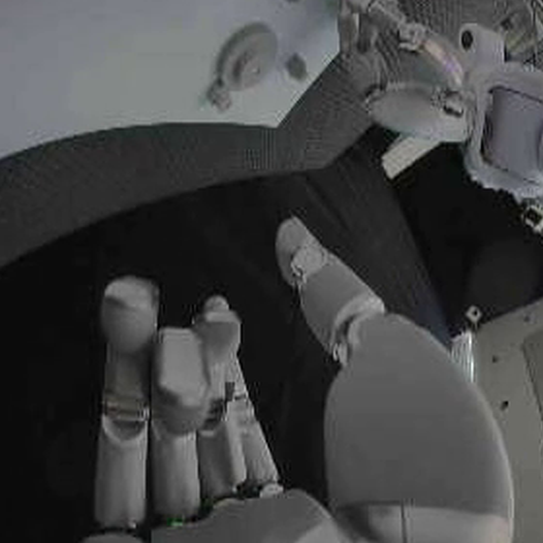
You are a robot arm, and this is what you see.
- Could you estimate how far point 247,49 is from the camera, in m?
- 0.21 m
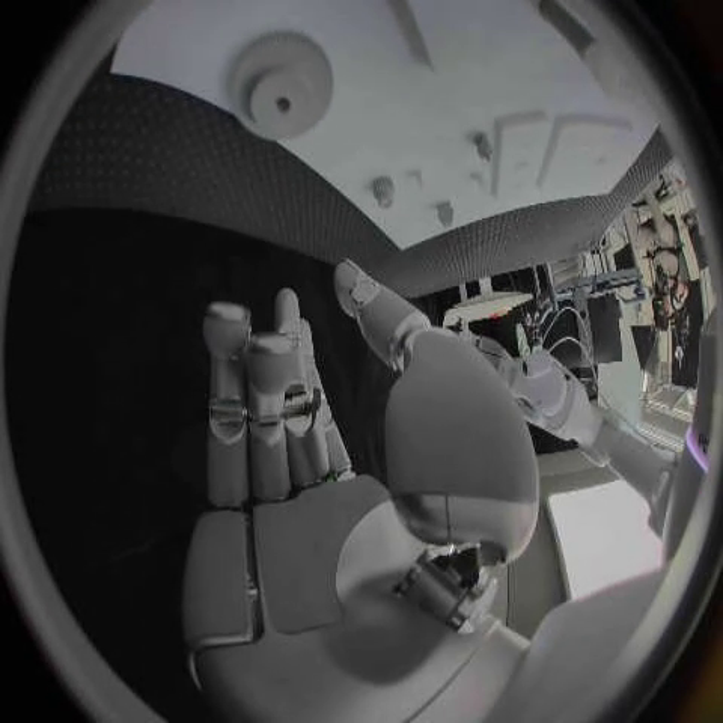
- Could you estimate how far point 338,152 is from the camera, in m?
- 0.14 m
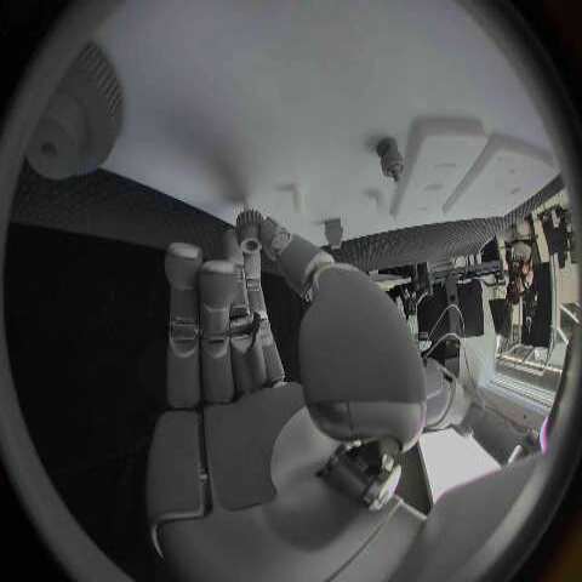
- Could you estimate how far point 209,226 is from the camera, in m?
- 0.16 m
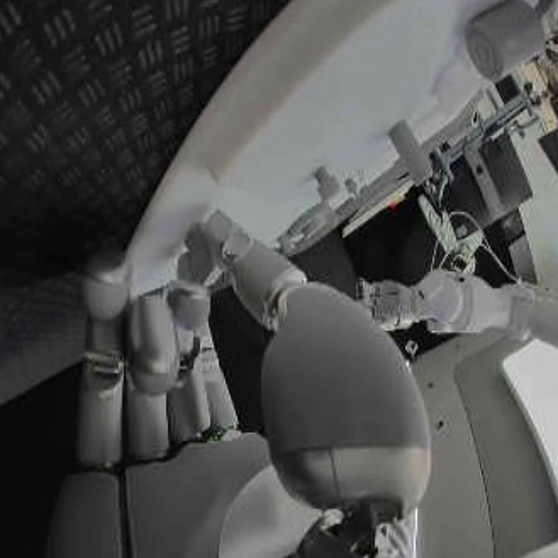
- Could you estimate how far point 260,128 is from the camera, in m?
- 0.07 m
